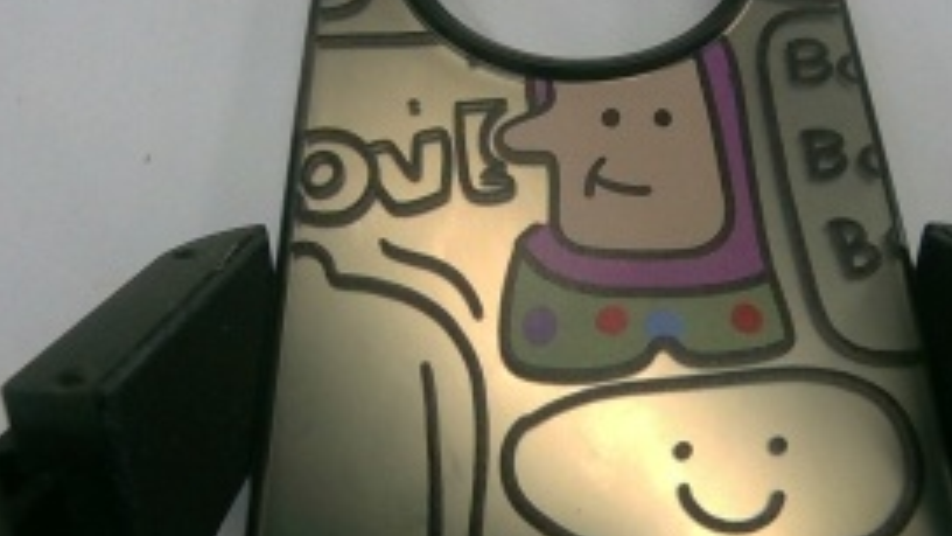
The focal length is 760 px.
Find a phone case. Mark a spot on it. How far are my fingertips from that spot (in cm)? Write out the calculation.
Where the fingertips would meet: at (598, 327), depth ≈ 11.2 cm
Phone case: at (607, 495), depth ≈ 7.6 cm
Ahead = object depth − fingertip depth = 7.6 − 11.2 = -3.6 cm
Right of the fingertips ≈ -0.2 cm
Down from the fingertips ≈ 1.5 cm
Straight-line distance = √(ahead² + right² + down²) = √((-3.6)² + (-0.2)² + 1.5²) = 3.9 cm
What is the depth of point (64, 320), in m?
0.102
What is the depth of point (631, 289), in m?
0.084
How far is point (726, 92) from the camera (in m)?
0.095
